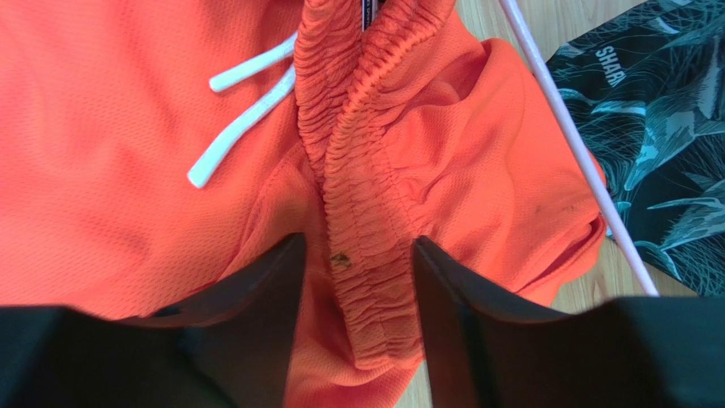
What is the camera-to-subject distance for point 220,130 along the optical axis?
133mm

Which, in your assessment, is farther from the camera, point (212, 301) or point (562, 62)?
point (562, 62)

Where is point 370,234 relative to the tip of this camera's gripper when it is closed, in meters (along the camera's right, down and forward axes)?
(0.006, -0.004, -0.001)

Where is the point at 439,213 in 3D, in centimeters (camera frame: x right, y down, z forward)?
(3.6, 0.5, 16.3)

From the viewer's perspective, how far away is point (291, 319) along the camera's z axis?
0.128 metres

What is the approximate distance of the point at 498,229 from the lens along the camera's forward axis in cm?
17.2

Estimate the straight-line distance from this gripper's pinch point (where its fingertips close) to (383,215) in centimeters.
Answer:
1.6

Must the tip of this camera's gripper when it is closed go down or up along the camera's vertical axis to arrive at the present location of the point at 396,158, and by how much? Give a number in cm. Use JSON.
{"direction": "up", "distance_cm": 3.6}

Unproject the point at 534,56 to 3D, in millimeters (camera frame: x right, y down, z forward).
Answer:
(101, -83, 207)

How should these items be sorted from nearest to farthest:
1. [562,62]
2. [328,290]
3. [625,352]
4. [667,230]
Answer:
[625,352], [328,290], [562,62], [667,230]

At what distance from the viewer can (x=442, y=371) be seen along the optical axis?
9.9 cm

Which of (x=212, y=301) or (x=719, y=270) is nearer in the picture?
(x=212, y=301)

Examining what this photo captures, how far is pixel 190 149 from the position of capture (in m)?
0.130

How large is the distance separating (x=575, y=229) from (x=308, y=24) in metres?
0.161

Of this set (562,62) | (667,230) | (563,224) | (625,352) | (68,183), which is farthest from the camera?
(667,230)

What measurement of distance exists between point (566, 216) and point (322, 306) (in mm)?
131

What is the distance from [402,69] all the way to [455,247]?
8.2 cm

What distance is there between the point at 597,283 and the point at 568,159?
136 millimetres

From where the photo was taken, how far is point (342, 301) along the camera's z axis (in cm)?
14.6

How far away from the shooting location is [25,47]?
4.59 inches

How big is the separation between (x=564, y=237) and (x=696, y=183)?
121mm

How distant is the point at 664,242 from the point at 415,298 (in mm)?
227

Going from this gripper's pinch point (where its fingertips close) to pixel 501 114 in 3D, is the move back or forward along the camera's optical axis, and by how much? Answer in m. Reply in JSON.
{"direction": "forward", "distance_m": 0.027}

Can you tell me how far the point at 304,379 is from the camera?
0.143m

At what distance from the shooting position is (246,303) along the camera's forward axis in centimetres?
8.2

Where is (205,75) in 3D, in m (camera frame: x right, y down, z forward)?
(-0.054, -0.045, 0.129)

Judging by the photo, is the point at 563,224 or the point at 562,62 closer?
the point at 563,224
